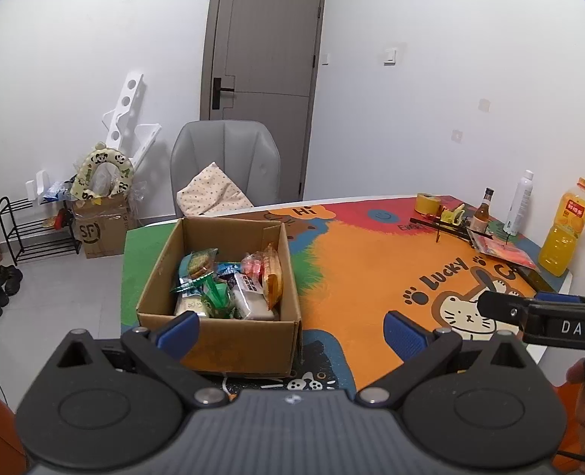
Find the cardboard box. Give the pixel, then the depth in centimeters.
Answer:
(226,334), 24.5 centimeters

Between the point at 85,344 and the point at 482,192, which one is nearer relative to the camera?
the point at 85,344

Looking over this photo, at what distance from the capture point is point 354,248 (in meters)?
0.577

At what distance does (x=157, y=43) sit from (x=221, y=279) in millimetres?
1891

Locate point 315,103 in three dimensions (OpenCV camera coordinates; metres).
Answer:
(0.183, -1.056, 2.050)

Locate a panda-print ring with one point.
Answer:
(102, 168)

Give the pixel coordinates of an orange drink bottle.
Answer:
[563,231]

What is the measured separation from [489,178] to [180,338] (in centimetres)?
120.9

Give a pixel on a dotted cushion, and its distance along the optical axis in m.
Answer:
(211, 195), 1.112 m

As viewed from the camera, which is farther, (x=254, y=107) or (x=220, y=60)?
(x=254, y=107)

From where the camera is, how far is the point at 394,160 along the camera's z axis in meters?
1.417

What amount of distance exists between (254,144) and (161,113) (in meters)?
0.977

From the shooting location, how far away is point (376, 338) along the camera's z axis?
14.22 inches

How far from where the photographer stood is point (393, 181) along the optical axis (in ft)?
4.769

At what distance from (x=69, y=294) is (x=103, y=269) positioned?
0.301m

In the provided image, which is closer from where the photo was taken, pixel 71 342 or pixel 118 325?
pixel 71 342

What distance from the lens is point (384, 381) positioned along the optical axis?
0.212 ft

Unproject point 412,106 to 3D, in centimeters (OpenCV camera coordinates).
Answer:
(60.5, -66.7, 122.6)

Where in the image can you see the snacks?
(230, 284)

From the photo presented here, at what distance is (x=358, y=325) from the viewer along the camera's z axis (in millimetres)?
382

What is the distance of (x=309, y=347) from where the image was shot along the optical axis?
34.0cm

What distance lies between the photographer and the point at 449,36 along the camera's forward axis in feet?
2.951

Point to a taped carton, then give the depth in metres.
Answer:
(102, 229), 1.510 metres
